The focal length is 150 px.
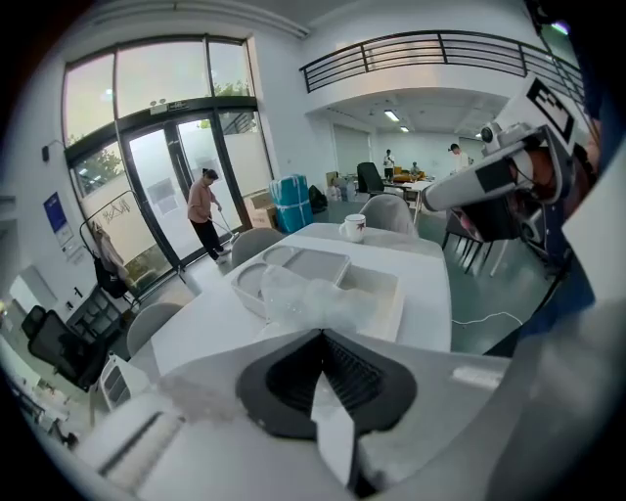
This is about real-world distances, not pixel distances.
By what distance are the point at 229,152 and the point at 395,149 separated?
5745 millimetres

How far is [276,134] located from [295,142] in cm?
52.1

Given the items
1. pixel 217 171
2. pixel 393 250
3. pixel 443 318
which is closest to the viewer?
pixel 443 318

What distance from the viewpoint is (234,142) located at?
215.6cm

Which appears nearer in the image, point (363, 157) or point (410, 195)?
point (410, 195)

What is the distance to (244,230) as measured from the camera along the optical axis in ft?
9.493

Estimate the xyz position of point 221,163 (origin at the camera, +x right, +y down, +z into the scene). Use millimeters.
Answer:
(-1732, -1657, 2140)

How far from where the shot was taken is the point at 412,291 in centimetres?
32.7

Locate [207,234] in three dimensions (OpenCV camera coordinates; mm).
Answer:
(-1622, -315, 1882)

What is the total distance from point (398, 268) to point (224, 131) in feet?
11.035

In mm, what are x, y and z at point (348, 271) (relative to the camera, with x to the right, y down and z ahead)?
(75, 39, 351)

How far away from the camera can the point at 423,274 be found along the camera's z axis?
1.196 ft

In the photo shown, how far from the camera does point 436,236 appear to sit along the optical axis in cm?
189.5

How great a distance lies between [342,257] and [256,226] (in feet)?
9.284

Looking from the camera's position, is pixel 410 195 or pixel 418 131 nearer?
pixel 410 195

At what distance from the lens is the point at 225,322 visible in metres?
0.342

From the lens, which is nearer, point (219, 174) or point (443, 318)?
point (443, 318)

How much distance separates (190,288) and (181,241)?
986 millimetres

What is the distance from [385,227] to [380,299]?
0.748 meters

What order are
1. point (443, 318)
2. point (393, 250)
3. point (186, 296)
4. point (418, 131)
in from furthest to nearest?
point (418, 131)
point (186, 296)
point (393, 250)
point (443, 318)

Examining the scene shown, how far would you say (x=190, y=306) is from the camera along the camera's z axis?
394 millimetres

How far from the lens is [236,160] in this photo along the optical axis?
2.322 metres

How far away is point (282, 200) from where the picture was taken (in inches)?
84.79
